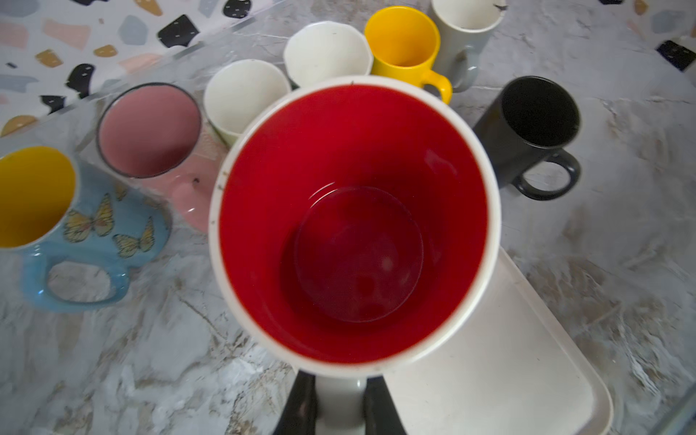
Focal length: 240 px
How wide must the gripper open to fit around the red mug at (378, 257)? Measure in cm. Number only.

8.3

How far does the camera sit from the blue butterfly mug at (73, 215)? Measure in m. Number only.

0.191

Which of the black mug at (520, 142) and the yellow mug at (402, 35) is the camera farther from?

yellow mug

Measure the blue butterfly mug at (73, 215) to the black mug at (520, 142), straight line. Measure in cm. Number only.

39.3

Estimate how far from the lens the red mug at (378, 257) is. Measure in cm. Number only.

12.8

